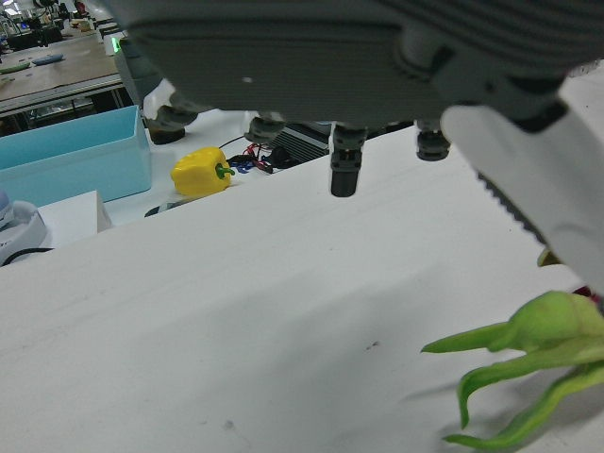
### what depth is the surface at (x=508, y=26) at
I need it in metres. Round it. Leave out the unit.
0.07

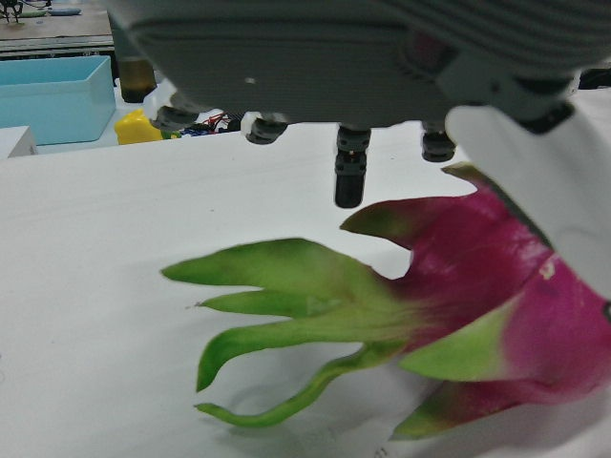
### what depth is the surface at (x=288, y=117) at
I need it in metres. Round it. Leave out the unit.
0.10

